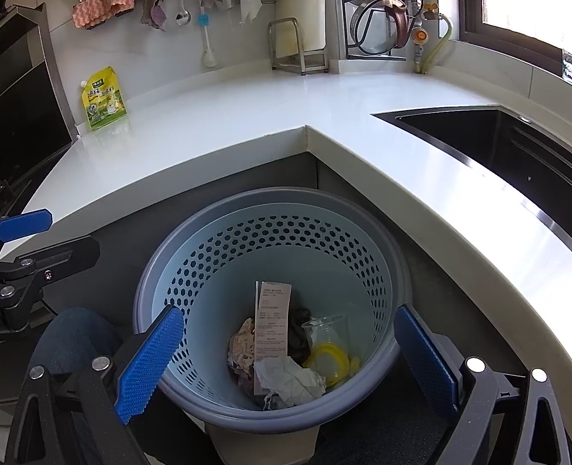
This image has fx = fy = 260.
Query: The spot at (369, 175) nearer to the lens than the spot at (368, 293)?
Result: Yep.
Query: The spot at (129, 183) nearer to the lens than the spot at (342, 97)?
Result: Yep.
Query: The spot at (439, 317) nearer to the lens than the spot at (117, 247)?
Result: Yep.
